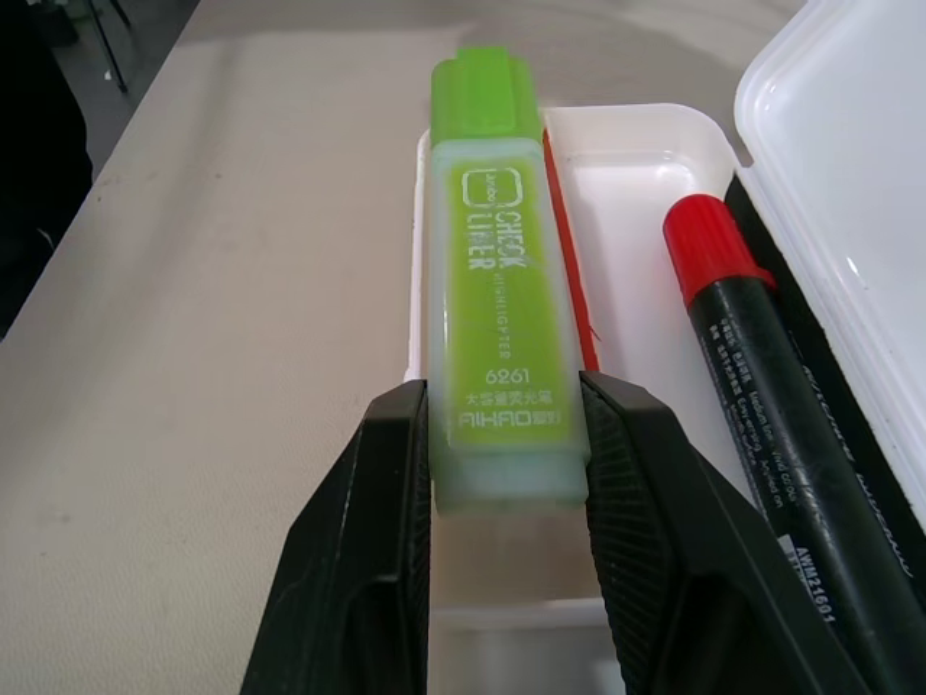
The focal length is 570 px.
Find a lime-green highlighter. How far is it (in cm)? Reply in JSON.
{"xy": [507, 419], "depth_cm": 8.9}
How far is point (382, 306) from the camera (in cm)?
15.9
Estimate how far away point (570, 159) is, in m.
0.179
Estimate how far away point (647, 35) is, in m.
0.229
